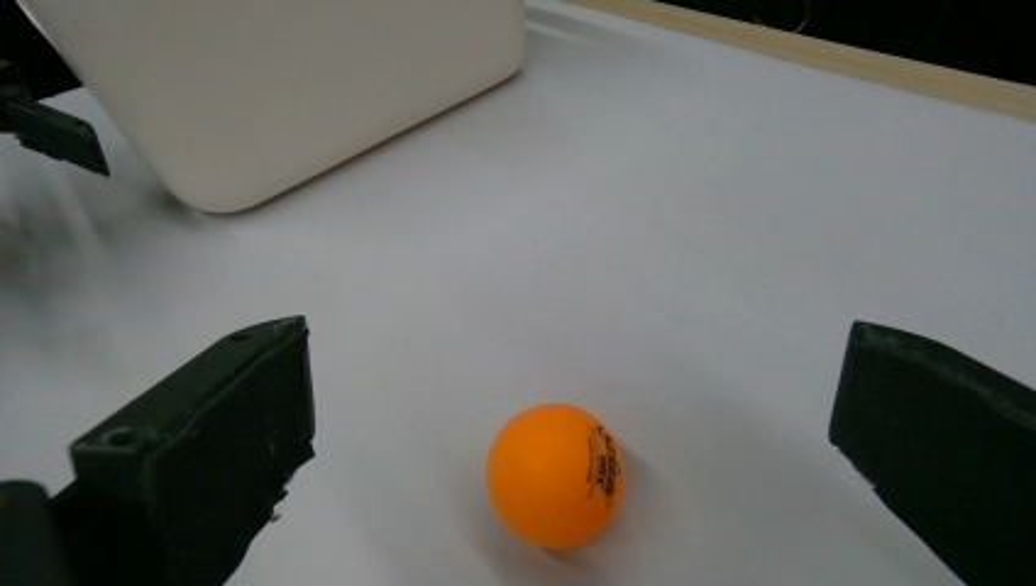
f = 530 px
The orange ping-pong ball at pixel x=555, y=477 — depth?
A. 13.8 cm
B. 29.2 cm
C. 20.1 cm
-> A
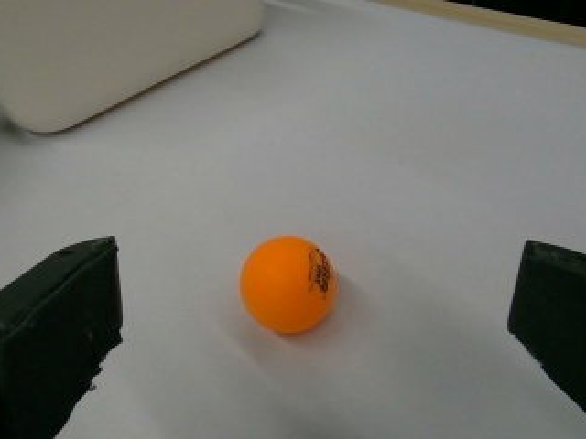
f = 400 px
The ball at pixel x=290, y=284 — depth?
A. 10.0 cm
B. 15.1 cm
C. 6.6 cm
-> B
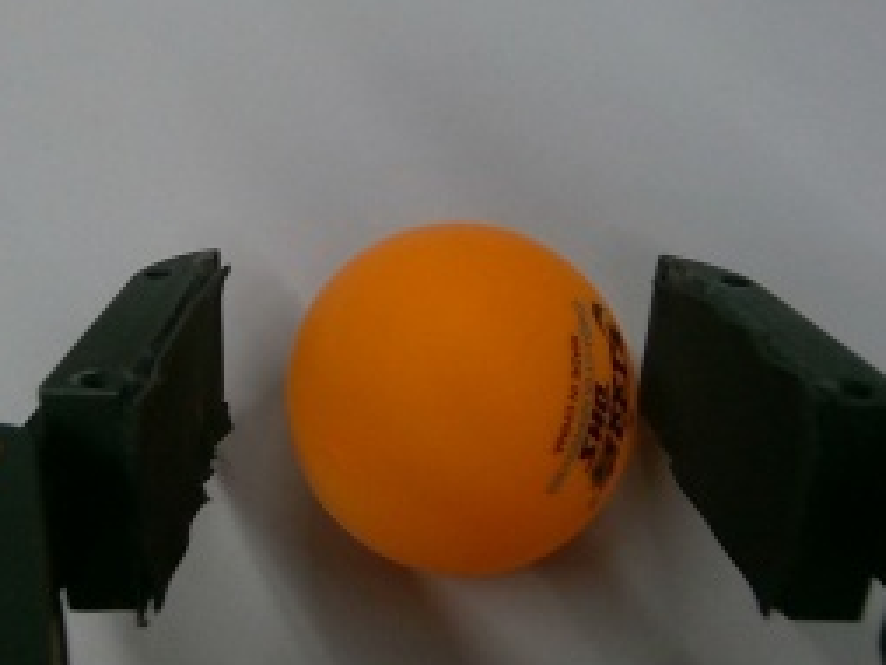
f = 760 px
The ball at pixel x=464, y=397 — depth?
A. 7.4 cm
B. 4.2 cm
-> A
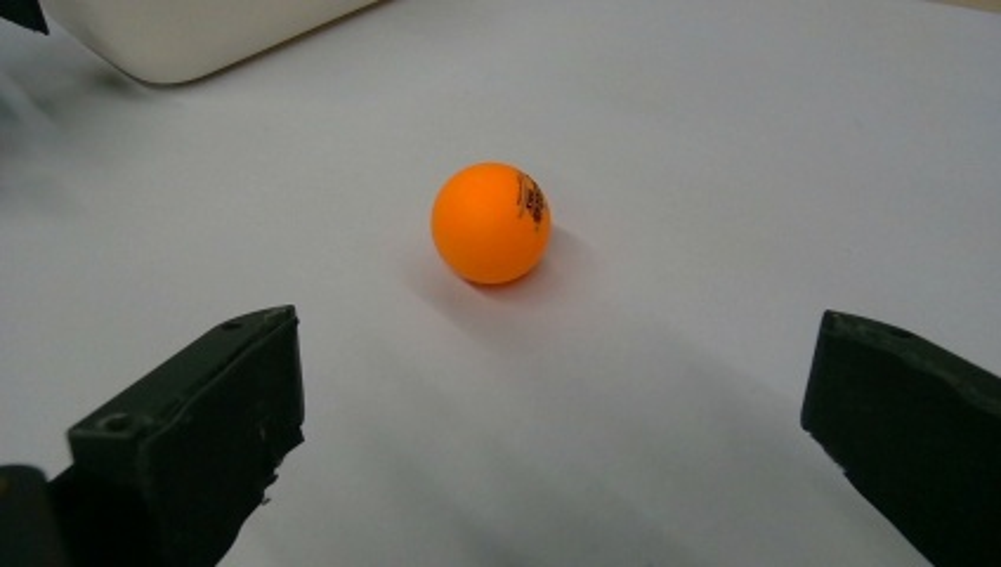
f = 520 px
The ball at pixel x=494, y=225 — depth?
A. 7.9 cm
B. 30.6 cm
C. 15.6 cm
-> C
